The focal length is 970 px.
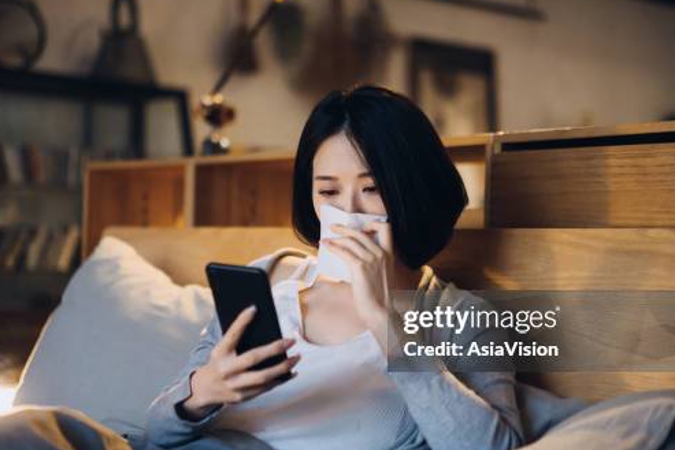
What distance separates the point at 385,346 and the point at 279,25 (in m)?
3.48

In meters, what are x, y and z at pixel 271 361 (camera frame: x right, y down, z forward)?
(-0.08, 0.18, 1.25)

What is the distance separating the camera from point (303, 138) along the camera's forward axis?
1539mm

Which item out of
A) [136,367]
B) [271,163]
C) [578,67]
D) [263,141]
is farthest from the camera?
[578,67]

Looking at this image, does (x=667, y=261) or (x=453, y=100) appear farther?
(x=453, y=100)

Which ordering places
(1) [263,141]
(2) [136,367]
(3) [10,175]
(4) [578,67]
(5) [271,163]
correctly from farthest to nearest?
(4) [578,67] → (1) [263,141] → (3) [10,175] → (5) [271,163] → (2) [136,367]

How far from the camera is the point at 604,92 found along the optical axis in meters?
5.86

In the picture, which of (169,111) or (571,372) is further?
(169,111)

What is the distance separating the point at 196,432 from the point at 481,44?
167 inches

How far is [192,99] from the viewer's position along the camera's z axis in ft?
14.3

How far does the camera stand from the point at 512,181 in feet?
5.55

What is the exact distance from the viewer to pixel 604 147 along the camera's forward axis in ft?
5.18

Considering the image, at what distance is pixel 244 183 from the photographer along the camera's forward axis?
8.25 ft

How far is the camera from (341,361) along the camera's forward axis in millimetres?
1401

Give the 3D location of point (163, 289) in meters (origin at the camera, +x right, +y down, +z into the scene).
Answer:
(-0.35, 0.13, 1.96)

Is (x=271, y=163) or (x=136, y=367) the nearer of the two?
(x=136, y=367)

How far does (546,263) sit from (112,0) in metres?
3.01

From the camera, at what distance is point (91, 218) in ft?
9.43

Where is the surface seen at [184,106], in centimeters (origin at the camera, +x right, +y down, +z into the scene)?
(-63, -49, 400)

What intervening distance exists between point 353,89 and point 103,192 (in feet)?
5.24

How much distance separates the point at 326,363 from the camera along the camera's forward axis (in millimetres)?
1409

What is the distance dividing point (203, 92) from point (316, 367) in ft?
10.3

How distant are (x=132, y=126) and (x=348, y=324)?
2.71 m
